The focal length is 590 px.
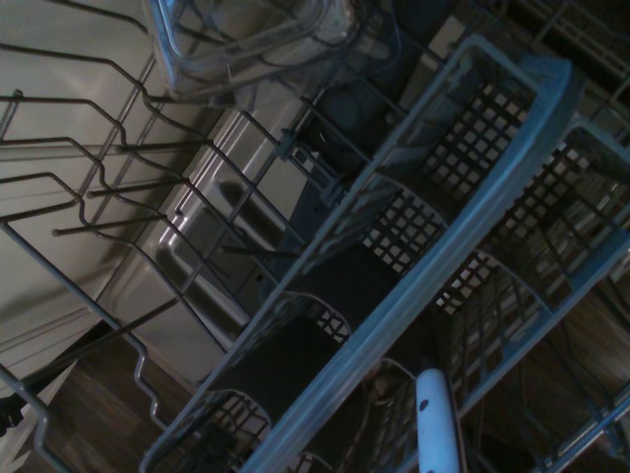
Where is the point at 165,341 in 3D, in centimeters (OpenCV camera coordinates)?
(-22.3, 14.3, 83.7)

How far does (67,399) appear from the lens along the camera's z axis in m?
1.284

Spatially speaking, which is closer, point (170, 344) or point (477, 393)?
point (477, 393)

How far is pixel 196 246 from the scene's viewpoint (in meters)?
0.804

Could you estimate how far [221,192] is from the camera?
2.560ft

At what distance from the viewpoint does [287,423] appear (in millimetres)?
208

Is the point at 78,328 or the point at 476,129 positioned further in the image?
the point at 78,328

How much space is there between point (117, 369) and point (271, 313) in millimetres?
1066

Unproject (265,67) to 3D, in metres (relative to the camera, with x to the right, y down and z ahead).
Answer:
(-0.028, -0.084, 0.288)

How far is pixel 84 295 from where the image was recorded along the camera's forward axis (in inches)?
14.85

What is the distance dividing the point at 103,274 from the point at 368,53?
78.0 cm

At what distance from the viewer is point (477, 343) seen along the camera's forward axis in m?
0.307

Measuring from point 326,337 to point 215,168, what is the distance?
465 mm

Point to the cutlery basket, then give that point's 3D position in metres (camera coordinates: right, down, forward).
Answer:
(413,246), at (0.054, 0.004, 0.351)

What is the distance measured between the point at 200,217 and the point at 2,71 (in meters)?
0.424

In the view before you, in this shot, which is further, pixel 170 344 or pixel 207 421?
pixel 170 344

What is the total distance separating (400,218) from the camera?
0.350 metres

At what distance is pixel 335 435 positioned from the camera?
29.9cm
